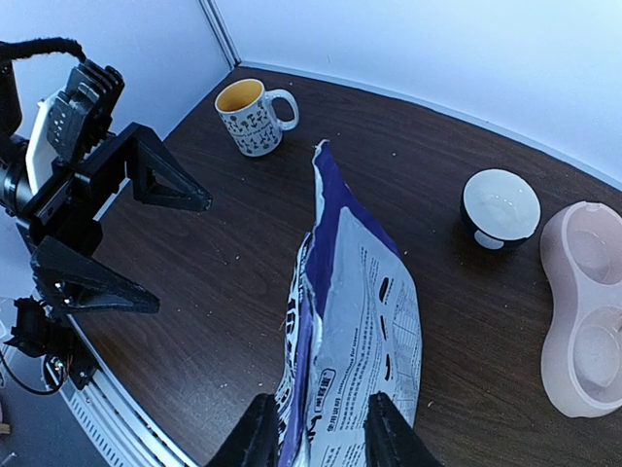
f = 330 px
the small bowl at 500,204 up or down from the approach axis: Down.
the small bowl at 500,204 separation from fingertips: 437 millimetres.
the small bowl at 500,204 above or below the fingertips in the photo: Above.
